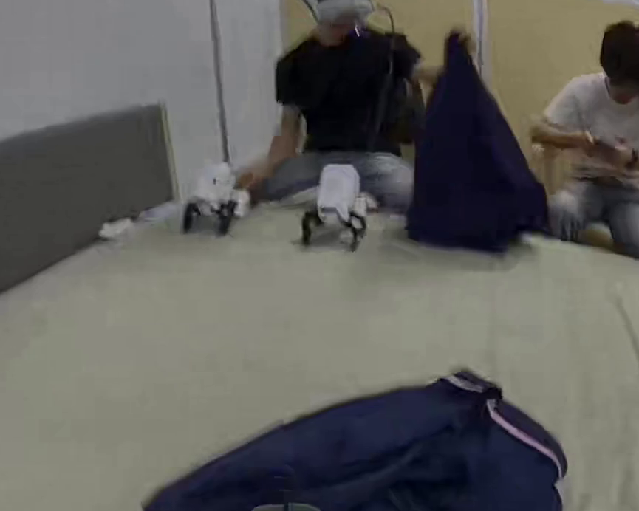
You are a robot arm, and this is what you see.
Q1. Estimate the camera's range to the spot at pixel (204, 151). (Unit: metres)
A1. I'd say 1.73 metres.

Q2. Which is the closer of the two, the spot at pixel (278, 134) or the spot at pixel (400, 509)?
A2. It looks like the spot at pixel (400, 509) is nearer.

Q3. camera to the spot at pixel (241, 104) distance pls
(Unit: metres)
A3. That's 1.91 metres.

Q4. Work out how far the spot at pixel (608, 402) is from the camera's viewpoint. (Unit: metres)
A4. Close to 0.49 metres.

Q5. How long would a straight line from the spot at pixel (400, 509) to the spot at pixel (204, 151) be in metres?
A5. Somewhere around 1.65 metres.

Q6. Checking: how far is the spot at pixel (173, 415) from my camera right now in metres?
A6. I'd estimate 0.49 metres.

Q7. What distance separates the spot at pixel (173, 134) from the camera in metres?
A7. Estimated at 1.54 metres.

